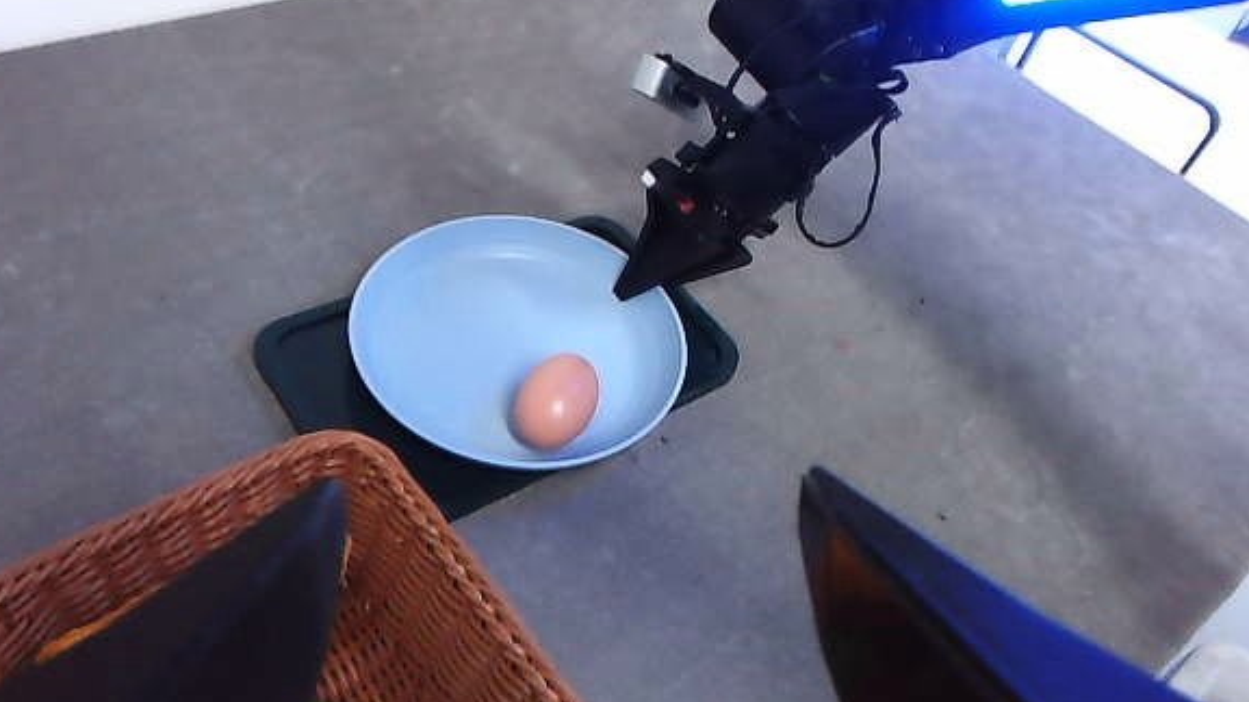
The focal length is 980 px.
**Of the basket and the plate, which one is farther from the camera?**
That's the plate.

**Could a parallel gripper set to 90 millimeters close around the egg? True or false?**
True.

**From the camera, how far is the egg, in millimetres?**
559 millimeters or so.

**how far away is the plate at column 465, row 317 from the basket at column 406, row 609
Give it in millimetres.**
My estimate is 212 millimeters.

